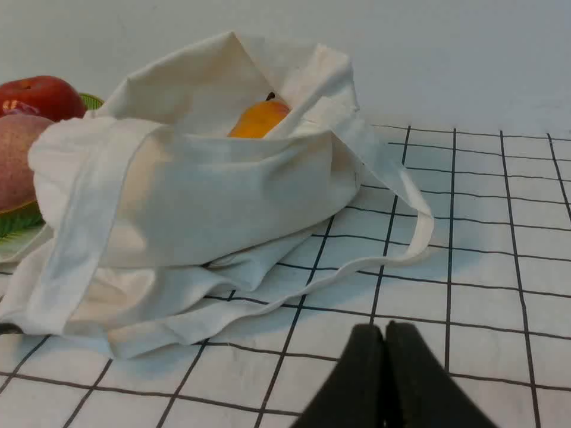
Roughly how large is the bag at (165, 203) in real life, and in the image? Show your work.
Physical size ≈ 26.0 cm
Edge pixels: (10, 261), (370, 128)
Size in the image = √((370 - 10)² + (261 - 128)²) = 384 px
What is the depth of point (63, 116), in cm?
41.4
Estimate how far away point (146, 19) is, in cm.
54.0
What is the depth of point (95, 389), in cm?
29.4
